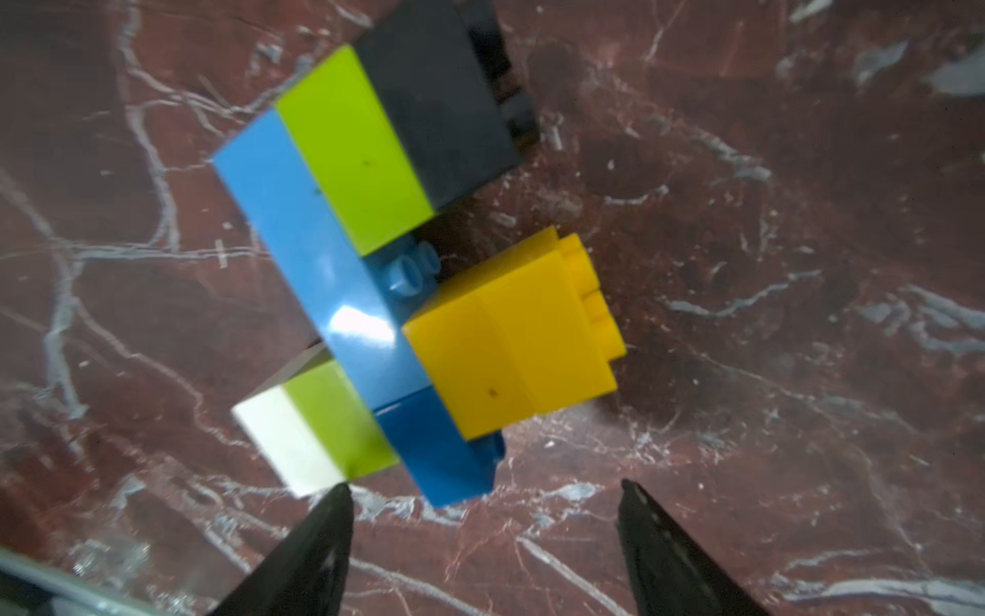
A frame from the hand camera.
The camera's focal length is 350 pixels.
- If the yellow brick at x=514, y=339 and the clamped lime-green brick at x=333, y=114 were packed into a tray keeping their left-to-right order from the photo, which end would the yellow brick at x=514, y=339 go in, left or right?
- Right
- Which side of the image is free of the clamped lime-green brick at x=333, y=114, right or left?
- Right
